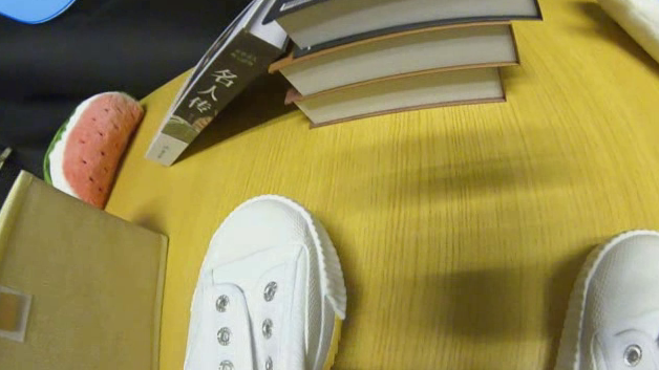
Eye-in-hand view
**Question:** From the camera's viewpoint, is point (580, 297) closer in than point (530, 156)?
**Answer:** yes

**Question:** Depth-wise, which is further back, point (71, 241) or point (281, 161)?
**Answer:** point (281, 161)

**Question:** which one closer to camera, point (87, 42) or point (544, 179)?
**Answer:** point (544, 179)

